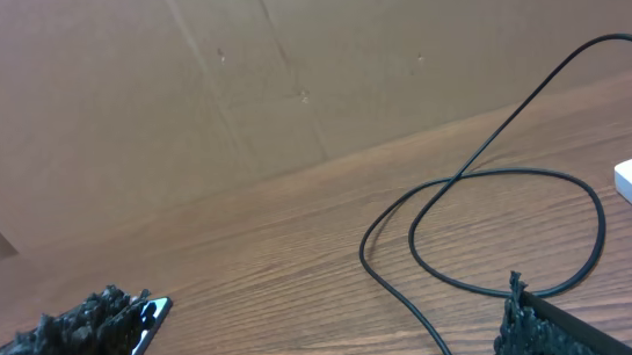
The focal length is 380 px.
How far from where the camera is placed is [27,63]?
2.223ft

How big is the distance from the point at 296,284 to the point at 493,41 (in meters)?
0.436

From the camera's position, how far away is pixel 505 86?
556mm

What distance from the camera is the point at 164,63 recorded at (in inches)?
24.92

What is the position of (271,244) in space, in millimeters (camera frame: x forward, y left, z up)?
(496, 57, -87)

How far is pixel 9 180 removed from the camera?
820 mm

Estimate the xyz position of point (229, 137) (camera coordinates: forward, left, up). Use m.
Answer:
(0.679, 0.155, 0.072)

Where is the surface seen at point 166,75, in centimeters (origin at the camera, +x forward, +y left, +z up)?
(64.4, 25.5, 17.3)

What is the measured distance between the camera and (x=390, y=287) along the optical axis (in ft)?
1.103

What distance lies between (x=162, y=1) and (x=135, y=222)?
439 mm

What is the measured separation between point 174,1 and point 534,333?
0.646 m

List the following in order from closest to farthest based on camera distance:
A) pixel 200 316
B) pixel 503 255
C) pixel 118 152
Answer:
pixel 503 255, pixel 200 316, pixel 118 152

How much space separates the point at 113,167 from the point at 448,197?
2.117 ft

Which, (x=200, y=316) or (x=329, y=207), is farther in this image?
(x=329, y=207)

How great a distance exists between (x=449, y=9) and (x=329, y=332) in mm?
455

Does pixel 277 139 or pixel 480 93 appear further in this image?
pixel 277 139

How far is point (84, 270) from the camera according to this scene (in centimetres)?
67.7

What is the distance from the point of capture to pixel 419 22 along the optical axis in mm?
537

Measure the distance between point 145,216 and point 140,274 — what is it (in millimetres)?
249

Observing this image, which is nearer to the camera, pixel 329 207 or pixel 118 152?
pixel 329 207

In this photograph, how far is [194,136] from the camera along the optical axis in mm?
690

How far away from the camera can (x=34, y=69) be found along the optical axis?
2.232ft

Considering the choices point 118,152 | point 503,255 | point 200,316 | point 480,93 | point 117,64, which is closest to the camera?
point 503,255
